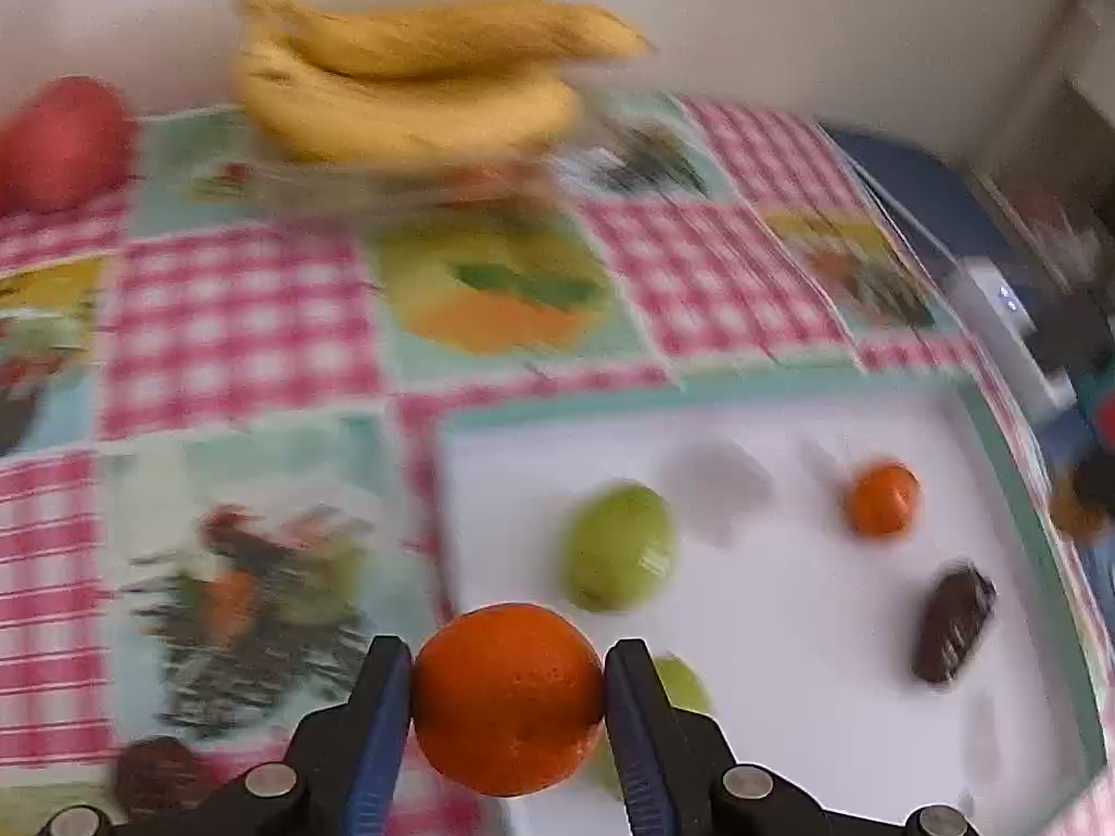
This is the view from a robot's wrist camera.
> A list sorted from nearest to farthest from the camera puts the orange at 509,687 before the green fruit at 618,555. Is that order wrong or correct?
Correct.
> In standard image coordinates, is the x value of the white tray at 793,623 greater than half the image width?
Yes.
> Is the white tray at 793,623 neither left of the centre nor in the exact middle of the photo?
Yes.
